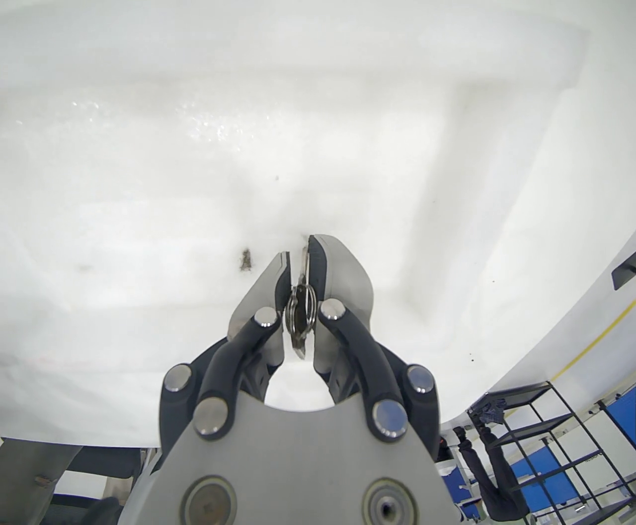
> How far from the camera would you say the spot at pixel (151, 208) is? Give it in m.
About 0.128 m.
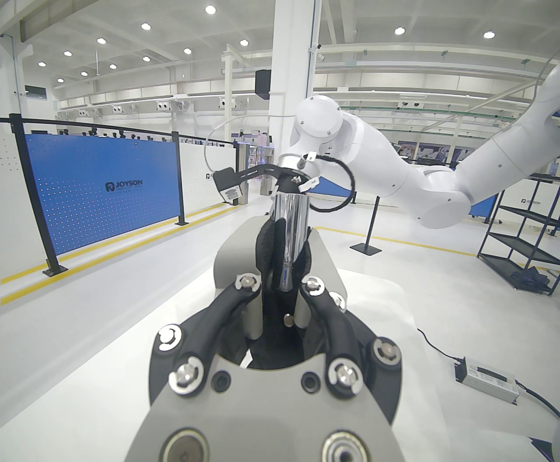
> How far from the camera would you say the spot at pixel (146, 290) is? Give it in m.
About 1.522 m.
